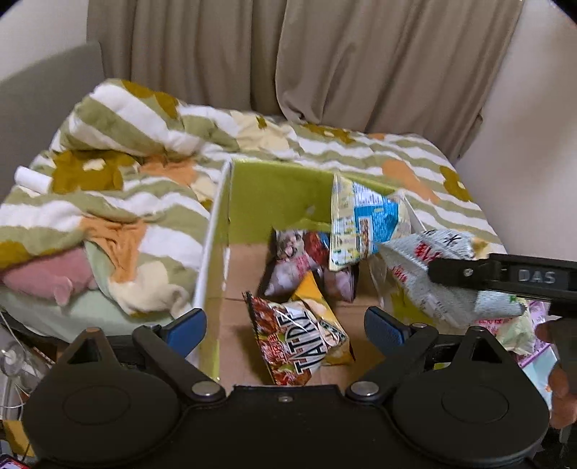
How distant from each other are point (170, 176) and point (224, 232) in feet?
1.824

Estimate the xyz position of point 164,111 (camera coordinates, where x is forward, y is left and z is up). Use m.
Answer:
(0.664, 0.360, 0.415)

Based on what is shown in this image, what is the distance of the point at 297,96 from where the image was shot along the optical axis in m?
1.153

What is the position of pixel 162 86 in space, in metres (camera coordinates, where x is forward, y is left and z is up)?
(1.102, 0.646, 0.855)

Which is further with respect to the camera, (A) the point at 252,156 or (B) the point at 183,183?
(A) the point at 252,156

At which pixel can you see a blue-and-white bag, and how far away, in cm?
(364, 224), 28.7 cm

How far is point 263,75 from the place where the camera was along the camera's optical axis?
108.1 cm

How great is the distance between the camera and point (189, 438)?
43 mm

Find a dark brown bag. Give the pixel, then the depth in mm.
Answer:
[292, 263], 302 mm

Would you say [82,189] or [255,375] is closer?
[255,375]

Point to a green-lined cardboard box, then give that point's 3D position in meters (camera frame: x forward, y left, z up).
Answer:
(274, 191), at (0.344, 0.015, 0.076)

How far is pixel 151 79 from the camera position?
3.433 feet

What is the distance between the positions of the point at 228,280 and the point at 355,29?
47.17 inches

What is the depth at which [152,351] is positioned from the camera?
0.250 ft

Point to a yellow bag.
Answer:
(317, 307)

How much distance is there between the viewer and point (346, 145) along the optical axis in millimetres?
1089

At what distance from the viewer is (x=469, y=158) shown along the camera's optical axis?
1.274 meters

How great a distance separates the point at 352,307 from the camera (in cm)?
35.1

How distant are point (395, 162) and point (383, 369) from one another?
1.100 metres

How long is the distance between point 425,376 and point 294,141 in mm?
1036

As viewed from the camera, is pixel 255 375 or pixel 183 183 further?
pixel 183 183
